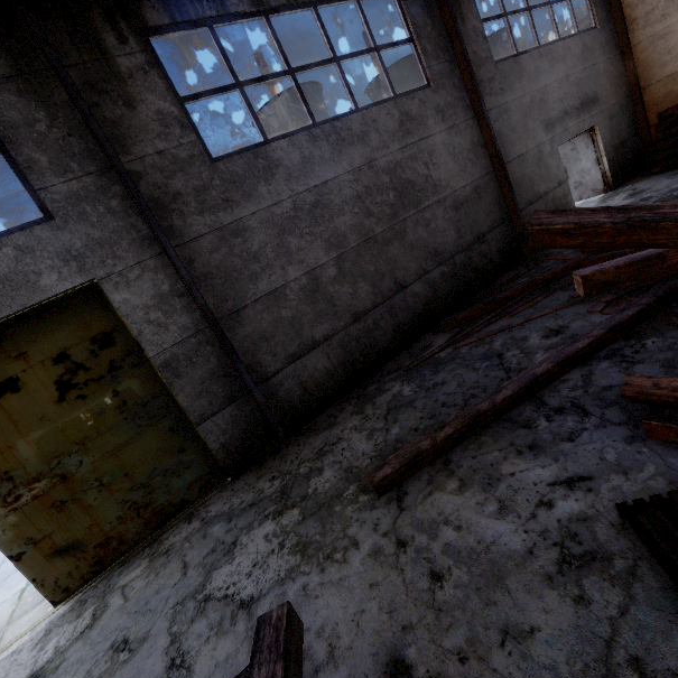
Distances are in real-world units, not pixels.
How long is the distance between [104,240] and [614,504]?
22.1 feet

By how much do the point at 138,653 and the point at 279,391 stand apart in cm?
375

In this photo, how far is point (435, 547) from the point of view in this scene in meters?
3.37

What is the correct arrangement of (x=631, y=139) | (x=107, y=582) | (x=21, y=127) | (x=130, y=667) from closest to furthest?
1. (x=130, y=667)
2. (x=21, y=127)
3. (x=107, y=582)
4. (x=631, y=139)

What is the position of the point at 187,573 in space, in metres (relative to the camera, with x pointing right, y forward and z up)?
(-1.94, 4.64, -3.00)

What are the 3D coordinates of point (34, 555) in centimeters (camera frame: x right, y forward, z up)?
(-433, 512, -307)

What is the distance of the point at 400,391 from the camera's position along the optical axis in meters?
6.33

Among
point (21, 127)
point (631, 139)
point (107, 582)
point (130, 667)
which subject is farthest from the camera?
point (631, 139)

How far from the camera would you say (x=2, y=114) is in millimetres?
4637

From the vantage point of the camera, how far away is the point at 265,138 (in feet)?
20.9

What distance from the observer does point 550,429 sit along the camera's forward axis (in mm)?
3991

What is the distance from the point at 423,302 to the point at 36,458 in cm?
734

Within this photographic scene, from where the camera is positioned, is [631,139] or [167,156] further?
[631,139]

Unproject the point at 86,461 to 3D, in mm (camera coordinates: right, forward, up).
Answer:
(-3775, 5382, -1824)

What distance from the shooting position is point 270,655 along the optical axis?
85.9 inches

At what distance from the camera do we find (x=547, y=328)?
5.94 m

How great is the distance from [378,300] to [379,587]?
17.2 ft

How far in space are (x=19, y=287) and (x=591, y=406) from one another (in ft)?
23.9

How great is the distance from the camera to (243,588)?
3984 mm

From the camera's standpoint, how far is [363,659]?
9.22 ft

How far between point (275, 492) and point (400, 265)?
512 centimetres

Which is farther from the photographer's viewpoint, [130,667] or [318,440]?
[318,440]

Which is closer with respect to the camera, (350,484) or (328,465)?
(350,484)
